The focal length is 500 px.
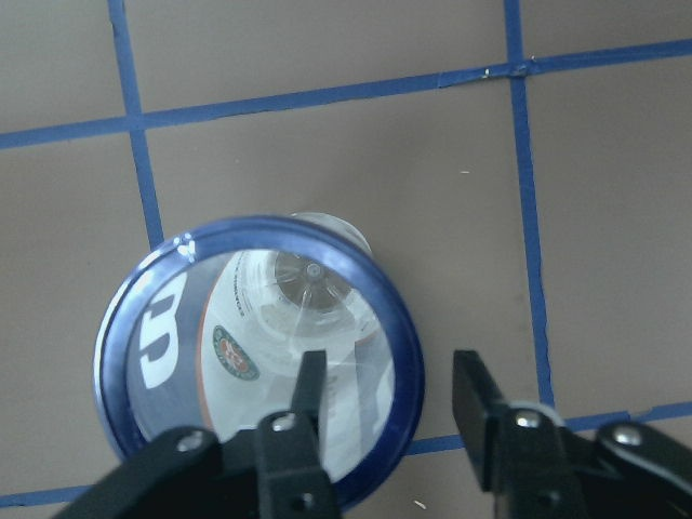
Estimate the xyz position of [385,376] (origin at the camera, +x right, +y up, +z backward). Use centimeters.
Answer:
(1.4, -4.3, -18.8)

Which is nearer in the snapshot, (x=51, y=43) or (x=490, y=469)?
(x=490, y=469)

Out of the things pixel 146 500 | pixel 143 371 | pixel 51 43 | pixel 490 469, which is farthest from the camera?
pixel 51 43

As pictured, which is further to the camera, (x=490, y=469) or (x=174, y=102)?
(x=174, y=102)

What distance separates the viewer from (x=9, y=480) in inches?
13.27

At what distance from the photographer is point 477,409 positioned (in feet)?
0.406

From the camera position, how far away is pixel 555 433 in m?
0.102

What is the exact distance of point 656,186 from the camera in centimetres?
32.9

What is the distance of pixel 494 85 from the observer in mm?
324

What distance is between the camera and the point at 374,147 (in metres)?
0.325

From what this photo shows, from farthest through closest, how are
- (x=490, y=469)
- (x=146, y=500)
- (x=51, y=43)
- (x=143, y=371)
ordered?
1. (x=51, y=43)
2. (x=143, y=371)
3. (x=490, y=469)
4. (x=146, y=500)

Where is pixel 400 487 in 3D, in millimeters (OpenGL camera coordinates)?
(35, -153, -340)

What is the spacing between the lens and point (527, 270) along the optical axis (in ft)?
1.086

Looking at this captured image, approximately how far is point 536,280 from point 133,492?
0.961ft

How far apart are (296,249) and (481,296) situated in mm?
197

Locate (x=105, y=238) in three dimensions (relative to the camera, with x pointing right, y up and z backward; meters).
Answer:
(-0.158, 0.015, -0.327)

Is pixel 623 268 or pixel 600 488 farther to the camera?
pixel 623 268

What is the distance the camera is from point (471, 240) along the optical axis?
12.97 inches

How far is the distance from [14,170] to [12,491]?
0.707 feet

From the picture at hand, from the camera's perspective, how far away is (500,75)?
1.060 feet

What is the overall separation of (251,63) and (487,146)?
0.528 ft

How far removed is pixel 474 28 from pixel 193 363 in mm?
267

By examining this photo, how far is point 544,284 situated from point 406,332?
19.8 centimetres
